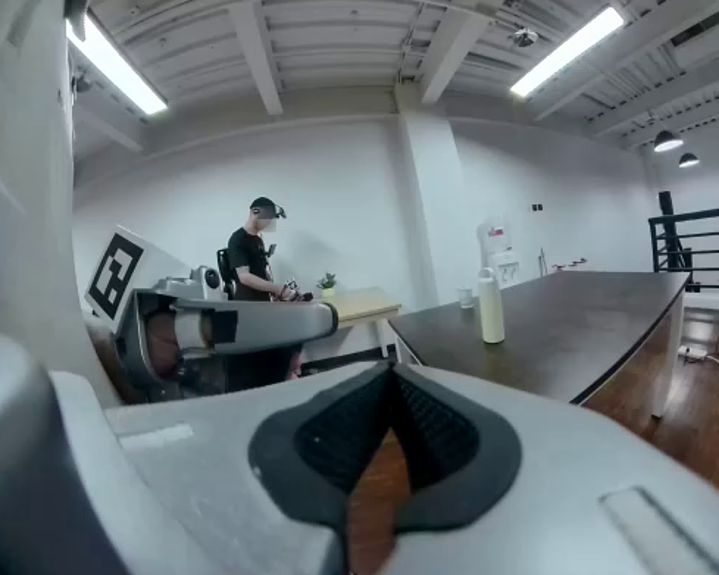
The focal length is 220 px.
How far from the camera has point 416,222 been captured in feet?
6.76

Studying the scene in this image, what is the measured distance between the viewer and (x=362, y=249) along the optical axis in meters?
2.07

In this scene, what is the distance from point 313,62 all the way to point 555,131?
11.177 feet

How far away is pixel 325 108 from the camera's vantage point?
1.80 metres

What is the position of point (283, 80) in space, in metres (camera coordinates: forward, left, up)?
(1.579, 0.811, 1.925)

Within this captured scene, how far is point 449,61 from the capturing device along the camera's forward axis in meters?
1.13

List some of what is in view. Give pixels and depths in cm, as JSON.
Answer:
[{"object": "bottle", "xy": [490, 308], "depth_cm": 50.2}]

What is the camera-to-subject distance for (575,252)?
2231mm

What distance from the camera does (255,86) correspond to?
62.97 inches

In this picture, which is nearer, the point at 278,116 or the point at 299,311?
the point at 299,311

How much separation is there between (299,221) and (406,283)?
1.18 m

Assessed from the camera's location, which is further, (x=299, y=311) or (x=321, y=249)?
(x=321, y=249)

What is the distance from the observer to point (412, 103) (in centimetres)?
173.3

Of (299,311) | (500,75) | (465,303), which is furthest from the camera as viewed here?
(500,75)

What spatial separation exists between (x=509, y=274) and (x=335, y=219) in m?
1.79

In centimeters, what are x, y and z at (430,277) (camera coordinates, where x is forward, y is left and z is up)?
(201.6, -66.1, 9.0)

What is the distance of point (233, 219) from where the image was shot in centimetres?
195.1

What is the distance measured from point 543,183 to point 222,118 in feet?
12.72
